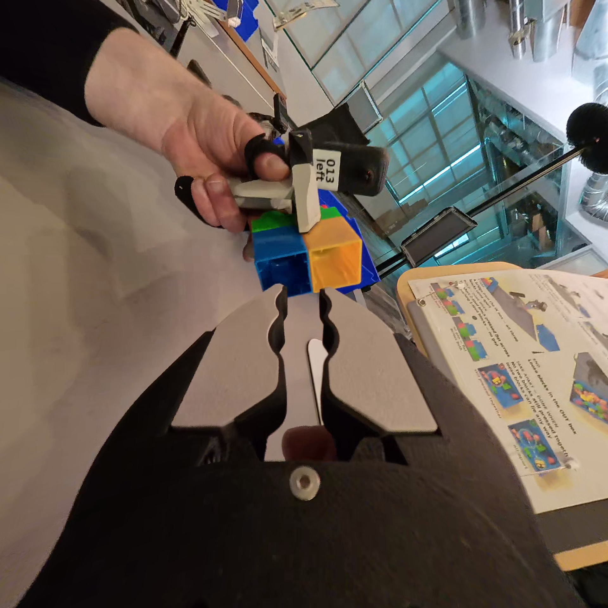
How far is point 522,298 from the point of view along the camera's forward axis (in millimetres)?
376

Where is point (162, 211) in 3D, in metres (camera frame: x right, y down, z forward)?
(-0.170, -0.112, 0.306)

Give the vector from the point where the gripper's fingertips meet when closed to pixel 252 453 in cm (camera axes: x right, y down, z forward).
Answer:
(-1.2, 4.1, -8.7)

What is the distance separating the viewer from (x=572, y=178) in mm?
2784

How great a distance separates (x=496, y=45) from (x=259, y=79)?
3.934m

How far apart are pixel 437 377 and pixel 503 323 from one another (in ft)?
1.167

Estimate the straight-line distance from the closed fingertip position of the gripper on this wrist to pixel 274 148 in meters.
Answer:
0.117

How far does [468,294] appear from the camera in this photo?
37.5 cm

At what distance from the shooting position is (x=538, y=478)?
0.251 m

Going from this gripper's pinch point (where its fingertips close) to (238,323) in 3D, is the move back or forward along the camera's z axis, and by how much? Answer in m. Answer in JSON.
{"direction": "back", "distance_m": 0.046}

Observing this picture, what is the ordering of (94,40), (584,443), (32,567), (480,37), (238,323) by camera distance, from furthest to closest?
1. (480,37)
2. (584,443)
3. (94,40)
4. (32,567)
5. (238,323)

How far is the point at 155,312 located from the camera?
0.241 m

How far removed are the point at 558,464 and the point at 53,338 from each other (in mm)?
459

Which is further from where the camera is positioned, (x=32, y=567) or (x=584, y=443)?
(x=584, y=443)

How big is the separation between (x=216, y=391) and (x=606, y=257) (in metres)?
4.530

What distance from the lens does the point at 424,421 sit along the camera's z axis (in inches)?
2.58

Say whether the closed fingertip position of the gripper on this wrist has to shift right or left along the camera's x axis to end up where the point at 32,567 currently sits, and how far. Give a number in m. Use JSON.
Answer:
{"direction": "left", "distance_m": 0.137}

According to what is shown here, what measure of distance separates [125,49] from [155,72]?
24 mm

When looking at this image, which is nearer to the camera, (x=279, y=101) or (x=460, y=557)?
(x=460, y=557)

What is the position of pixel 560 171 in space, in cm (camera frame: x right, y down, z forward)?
(313.8, -161.4, 311.5)

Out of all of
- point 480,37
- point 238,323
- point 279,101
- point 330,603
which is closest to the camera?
point 330,603

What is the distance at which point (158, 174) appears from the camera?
32.9 centimetres

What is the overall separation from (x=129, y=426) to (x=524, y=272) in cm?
53.1

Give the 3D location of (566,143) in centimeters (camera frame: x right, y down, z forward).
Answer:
(264.4, -162.2, 257.4)

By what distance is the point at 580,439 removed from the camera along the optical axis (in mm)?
273

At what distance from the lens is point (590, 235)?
120.96 inches

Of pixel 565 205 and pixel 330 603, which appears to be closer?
pixel 330 603
